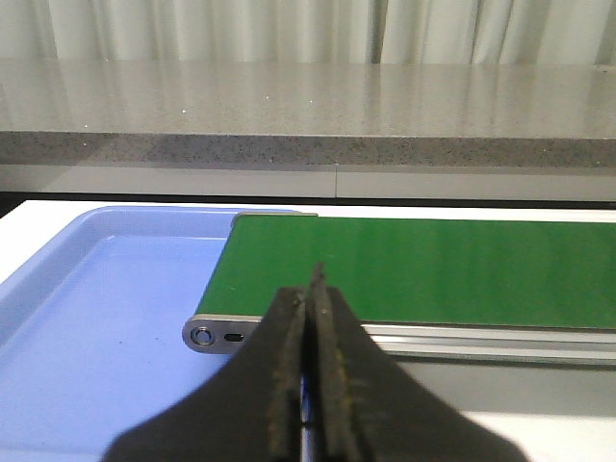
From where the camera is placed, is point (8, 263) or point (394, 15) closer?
point (8, 263)

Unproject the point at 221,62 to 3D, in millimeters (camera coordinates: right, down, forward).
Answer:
(-211, -358, 1150)

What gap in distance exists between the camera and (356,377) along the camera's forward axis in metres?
0.076

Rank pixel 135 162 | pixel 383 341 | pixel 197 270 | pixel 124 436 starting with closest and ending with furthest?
pixel 124 436 → pixel 383 341 → pixel 197 270 → pixel 135 162

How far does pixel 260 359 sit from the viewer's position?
8.2cm

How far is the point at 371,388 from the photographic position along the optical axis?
0.239 feet

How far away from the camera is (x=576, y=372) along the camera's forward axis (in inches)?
13.73

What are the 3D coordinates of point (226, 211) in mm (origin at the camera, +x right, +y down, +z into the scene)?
(-92, 2, 531)

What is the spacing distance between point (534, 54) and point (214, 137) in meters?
0.907

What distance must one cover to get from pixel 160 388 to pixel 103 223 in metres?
0.255

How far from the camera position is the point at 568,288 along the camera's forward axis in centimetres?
33.3

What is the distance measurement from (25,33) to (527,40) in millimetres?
1196

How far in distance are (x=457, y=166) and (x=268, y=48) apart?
28.08 inches

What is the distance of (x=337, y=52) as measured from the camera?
1.151m

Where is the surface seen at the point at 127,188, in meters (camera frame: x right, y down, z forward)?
(-0.241, -0.029, 0.631)

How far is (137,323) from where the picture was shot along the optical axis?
0.398 m

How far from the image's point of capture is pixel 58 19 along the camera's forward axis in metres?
1.124

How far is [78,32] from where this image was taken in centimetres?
114.0

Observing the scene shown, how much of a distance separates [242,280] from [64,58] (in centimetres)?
106.6

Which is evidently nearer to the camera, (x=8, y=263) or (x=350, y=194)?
(x=8, y=263)

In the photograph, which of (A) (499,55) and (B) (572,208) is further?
(A) (499,55)

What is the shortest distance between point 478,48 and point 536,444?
3.272 ft

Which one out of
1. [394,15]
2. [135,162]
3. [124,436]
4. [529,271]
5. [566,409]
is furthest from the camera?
[394,15]
